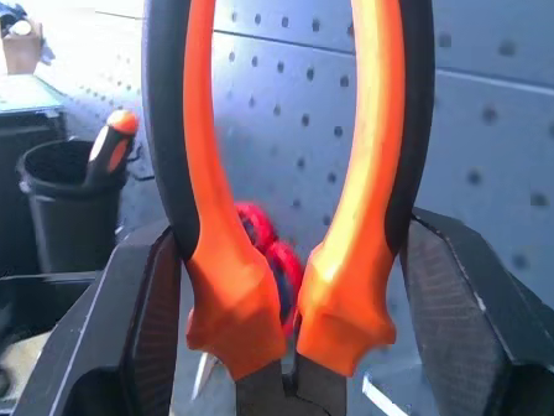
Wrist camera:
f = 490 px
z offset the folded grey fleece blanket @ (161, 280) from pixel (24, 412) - not visible
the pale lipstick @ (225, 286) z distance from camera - no pale lipstick in view
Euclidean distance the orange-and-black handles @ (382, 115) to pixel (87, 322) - 0.059m
